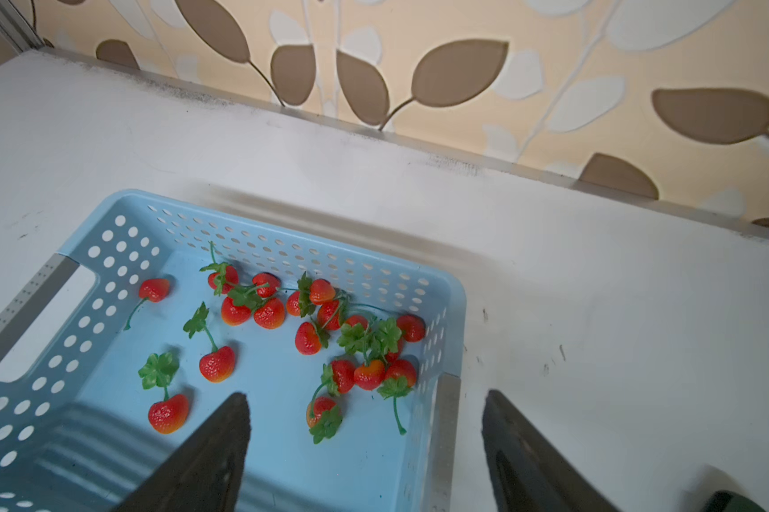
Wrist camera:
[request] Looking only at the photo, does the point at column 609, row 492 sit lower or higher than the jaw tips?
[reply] Lower
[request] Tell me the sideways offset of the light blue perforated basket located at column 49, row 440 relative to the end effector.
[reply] Left 24.3 centimeters
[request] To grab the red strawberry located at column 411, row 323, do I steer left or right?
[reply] Right
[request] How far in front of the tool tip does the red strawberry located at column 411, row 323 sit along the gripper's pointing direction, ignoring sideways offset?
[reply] 14.6 centimeters
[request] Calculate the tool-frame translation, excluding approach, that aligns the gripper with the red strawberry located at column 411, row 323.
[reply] Right 4.8 centimeters / down 9.2 centimeters
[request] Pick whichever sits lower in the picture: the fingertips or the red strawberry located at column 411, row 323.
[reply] The fingertips
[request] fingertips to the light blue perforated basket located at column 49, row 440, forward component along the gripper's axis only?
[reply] 8.1 centimeters
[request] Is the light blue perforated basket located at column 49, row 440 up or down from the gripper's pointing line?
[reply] Down
